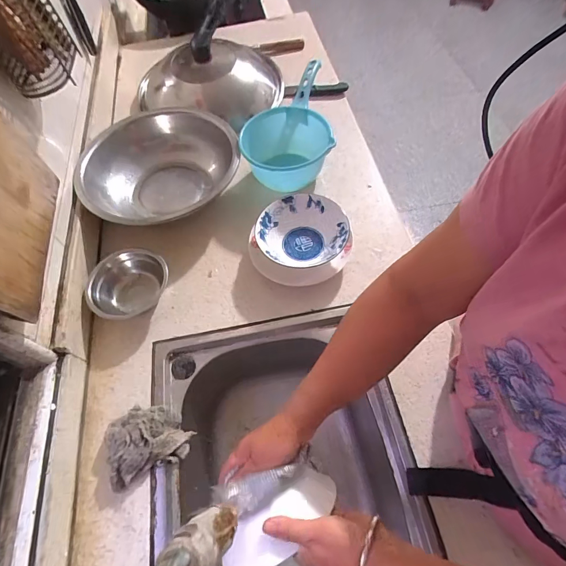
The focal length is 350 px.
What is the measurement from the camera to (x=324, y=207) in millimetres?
637

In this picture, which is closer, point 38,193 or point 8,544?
point 8,544

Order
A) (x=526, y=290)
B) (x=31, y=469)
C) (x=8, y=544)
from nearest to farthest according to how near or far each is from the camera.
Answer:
(x=526, y=290) < (x=8, y=544) < (x=31, y=469)

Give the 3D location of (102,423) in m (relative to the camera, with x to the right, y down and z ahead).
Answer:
(-0.271, 0.211, 0.525)

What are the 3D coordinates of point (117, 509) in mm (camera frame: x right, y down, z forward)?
(-222, 304, 469)

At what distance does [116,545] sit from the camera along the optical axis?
1.452ft

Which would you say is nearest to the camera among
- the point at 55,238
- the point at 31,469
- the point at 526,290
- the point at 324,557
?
the point at 526,290

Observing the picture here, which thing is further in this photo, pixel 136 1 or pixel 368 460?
pixel 136 1

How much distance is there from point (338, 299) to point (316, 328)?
0.06 m

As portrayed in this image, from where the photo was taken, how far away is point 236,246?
66.9 cm

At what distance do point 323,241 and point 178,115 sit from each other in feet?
1.39

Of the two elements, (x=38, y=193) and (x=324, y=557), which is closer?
(x=324, y=557)

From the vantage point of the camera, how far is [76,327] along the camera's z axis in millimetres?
548

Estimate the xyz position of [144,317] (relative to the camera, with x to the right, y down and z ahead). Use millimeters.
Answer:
(-243, 61, 615)

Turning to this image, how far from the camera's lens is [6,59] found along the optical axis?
0.49 metres

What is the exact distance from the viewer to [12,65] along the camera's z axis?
49.6 centimetres

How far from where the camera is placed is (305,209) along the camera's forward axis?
2.150ft

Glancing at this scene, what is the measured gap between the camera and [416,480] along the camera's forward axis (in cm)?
45.1

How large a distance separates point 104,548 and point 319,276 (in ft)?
1.56

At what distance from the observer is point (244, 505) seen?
384mm

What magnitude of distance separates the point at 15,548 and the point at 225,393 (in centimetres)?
35.0

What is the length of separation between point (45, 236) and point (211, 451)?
1.532 feet

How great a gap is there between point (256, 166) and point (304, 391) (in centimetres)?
42.6
